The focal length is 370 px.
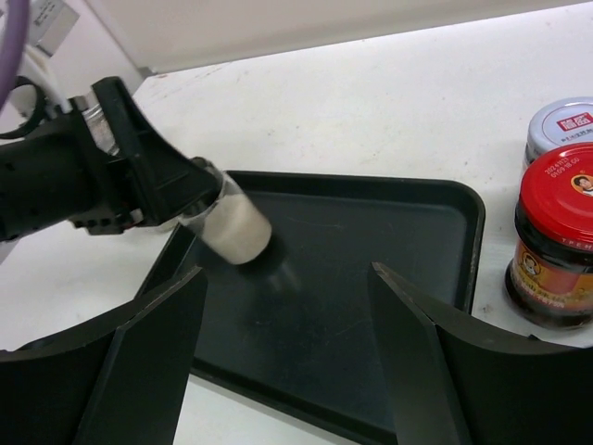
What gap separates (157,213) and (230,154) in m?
0.305

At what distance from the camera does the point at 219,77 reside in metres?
0.691

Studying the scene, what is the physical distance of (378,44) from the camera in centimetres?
56.0

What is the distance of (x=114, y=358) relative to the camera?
0.075 meters

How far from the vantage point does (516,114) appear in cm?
39.3

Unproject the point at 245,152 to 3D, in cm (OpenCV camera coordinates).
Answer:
(-7.7, -10.6, 52.8)

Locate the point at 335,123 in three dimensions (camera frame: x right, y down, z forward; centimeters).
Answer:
(5.1, -13.7, 49.1)

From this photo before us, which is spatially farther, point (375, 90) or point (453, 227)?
point (375, 90)

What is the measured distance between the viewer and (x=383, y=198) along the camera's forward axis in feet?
1.280

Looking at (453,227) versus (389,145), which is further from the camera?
(389,145)

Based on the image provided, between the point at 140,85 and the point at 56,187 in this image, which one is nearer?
the point at 56,187

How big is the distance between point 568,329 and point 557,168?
0.136m

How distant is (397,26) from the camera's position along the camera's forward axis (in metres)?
0.572

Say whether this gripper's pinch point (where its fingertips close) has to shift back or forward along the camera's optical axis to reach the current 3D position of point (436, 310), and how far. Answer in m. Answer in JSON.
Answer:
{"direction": "back", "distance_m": 0.055}

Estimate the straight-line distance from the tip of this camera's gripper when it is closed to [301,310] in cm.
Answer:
21.5

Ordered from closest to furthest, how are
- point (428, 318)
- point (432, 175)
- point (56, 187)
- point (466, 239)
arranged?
point (428, 318) → point (56, 187) → point (466, 239) → point (432, 175)

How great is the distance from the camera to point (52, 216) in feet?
0.753

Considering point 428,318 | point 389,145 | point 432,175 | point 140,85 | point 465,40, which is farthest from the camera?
point 140,85

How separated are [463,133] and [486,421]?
40.1cm

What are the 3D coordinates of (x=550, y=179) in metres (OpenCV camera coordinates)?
(0.135, -0.025, 0.193)

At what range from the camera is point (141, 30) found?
768 mm

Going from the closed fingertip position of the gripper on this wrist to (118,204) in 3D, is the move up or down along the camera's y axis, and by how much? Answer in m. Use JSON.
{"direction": "up", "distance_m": 0.034}

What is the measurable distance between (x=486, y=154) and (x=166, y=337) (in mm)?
377

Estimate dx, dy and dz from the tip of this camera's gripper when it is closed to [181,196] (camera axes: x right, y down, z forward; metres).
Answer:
(-0.087, -0.042, 0.137)

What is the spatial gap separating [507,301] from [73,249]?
575mm

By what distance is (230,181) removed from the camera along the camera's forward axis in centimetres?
35.9

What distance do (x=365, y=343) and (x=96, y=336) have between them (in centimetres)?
27.0
